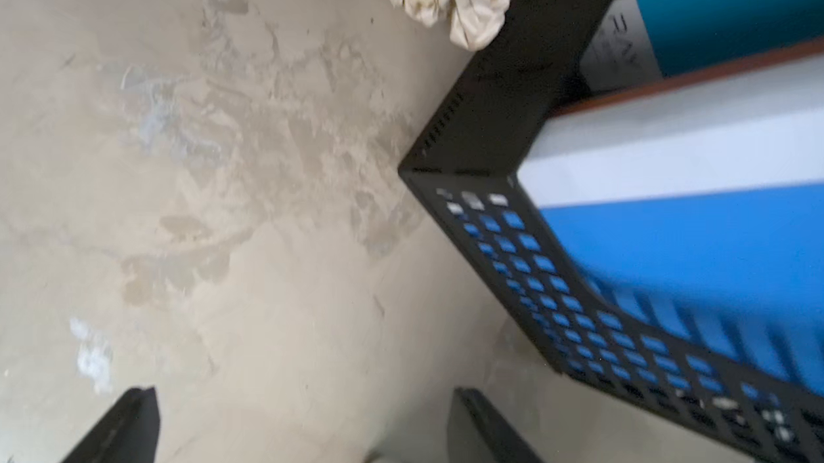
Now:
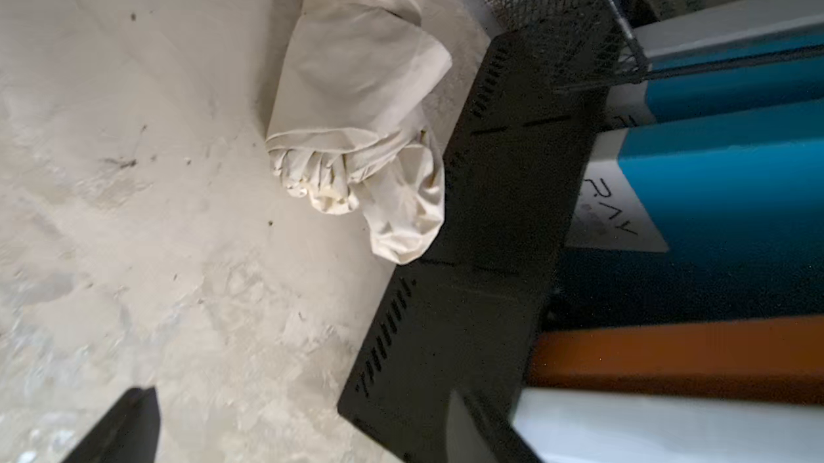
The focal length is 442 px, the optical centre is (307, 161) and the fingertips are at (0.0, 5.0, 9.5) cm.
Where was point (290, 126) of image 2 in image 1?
out of view
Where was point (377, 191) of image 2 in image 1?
out of view
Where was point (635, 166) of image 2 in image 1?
out of view
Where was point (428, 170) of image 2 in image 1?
out of view
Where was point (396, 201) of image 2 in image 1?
out of view
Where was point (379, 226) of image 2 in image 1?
[464, 3]
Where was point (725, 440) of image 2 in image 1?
[678, 109]
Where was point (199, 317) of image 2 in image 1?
[319, 65]
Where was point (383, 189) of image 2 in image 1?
out of view
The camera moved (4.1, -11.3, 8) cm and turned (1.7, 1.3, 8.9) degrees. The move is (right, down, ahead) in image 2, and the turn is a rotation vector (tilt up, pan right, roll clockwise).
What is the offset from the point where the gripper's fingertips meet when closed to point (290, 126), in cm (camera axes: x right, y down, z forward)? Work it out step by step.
In image 1: out of view, so can't triangulate
Depth by eye ≈ 18.7 cm
Right of the camera = (x - centre x) × depth / focal length = (290 - 307) × 18.7 / 442 = -0.7 cm
Down from the camera = (y - centre y) × depth / focal length = (126 - 161) × 18.7 / 442 = -1.5 cm
Offset = (right, down, depth) - fingertips = (-0.7, -1.5, 18.7) - (0.0, 5.0, 9.5) = (-0.7, -6.5, 9.2) cm
Between the fingers? no
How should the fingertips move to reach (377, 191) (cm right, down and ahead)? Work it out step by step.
In image 1: out of view, so can't triangulate
Depth by eye ≈ 17.8 cm
Right of the camera = (x - centre x) × depth / focal length = (377 - 307) × 17.8 / 442 = 2.8 cm
Down from the camera = (y - centre y) × depth / focal length = (191 - 161) × 17.8 / 442 = 1.2 cm
Offset = (right, down, depth) - fingertips = (2.8, 1.2, 17.8) - (0.0, 5.0, 9.5) = (2.8, -3.8, 8.3) cm
Between the fingers? no
